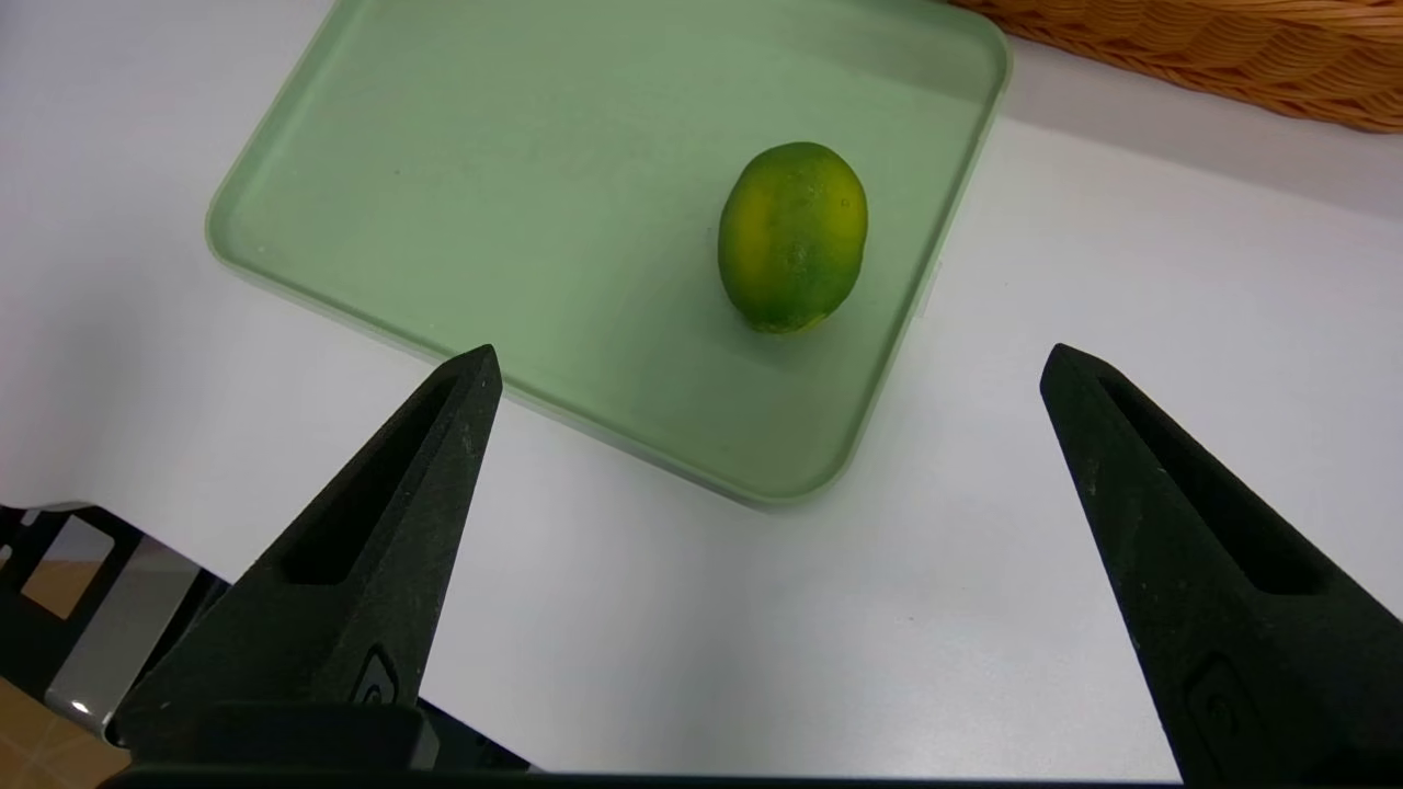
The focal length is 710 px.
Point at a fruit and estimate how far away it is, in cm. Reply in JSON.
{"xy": [791, 239], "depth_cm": 28.4}
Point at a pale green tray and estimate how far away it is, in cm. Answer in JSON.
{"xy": [504, 144], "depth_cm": 39.1}
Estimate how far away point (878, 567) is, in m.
0.31
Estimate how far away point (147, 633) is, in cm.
45.3
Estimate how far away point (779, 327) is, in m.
0.30
